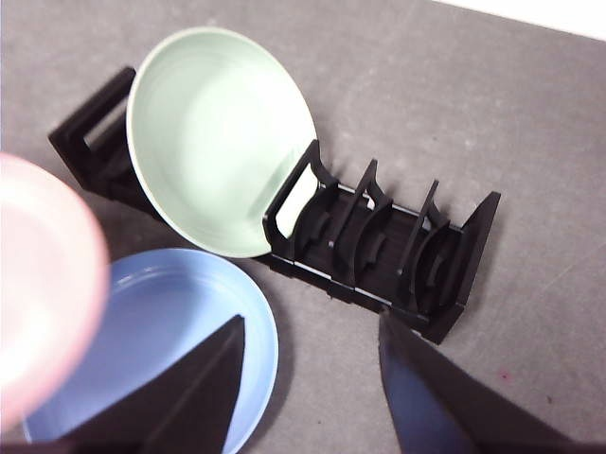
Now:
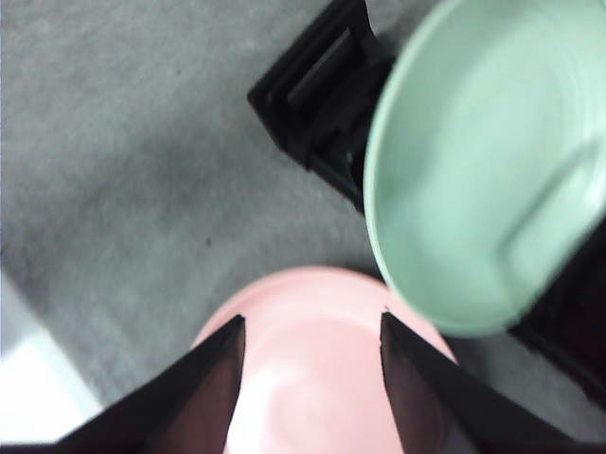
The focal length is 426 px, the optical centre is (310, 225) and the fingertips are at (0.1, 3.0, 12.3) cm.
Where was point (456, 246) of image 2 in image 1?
[216, 203]
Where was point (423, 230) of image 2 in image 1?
[188, 192]
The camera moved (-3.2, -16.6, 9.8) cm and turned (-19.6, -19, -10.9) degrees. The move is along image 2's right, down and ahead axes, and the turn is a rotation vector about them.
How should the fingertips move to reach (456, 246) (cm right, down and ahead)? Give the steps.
Match in image 1: (216, 203)
Lens distortion: small
Without the rotation = (216, 203) rotated by (19.6, 19, 10.9) degrees = (379, 44)
Shift in y = 44 − 246 = -202 px
Pixels from centre = 44 − 225 = -181 px
Depth = (focal length × move down − pixels from centre × move ahead) ÷ shift = (426 × (-16.6) − (-181) × 9.8) ÷ (-202) = (-7071.6 − (-1773.8)) ÷ (-202) = -5297.8 ÷ (-202) = 26.2 cm
Right of the camera = (x − centre x) × depth ÷ focal length = (456 − 310) × 26.2 ÷ 426 = 9.0 cm
Down from the camera = (y − centre y) × depth ÷ focal length = (246 − 225) × 26.2 ÷ 426 = 1.3 cm
From the fingertips = (right, down, depth) − fingertips = (9.0, 1.3, 26.2) − (0.1, 3.0, 12.3) = (8.9, -1.7, 13.9) cm
Between the fingers? no
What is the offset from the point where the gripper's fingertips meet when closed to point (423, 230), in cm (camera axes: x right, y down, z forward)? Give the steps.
Match in image 1: (188, 192)
Lens distortion: small
Without the rotation = (188, 192) rotated by (19.6, 19, 10.9) degrees = (352, 28)
Shift in y = 28 − 230 = -202 px
Pixels from centre = 28 − 225 = -197 px
Depth = (focal length × move down − pixels from centre × move ahead) ÷ shift = (426 × (-16.6) − (-197) × 9.8) ÷ (-202) = (-7071.6 − (-1930.6)) ÷ (-202) = -5141 ÷ (-202) = 25.5 cm
Right of the camera = (x − centre x) × depth ÷ focal length = (423 − 310) × 25.5 ÷ 426 = 6.8 cm
Down from the camera = (y − centre y) × depth ÷ focal length = (230 − 225) × 25.5 ÷ 426 = 0.3 cm
From the fingertips = (right, down, depth) − fingertips = (6.8, 0.3, 25.5) − (0.1, 3.0, 12.3) = (6.7, -2.7, 13.2) cm
Between the fingers? no
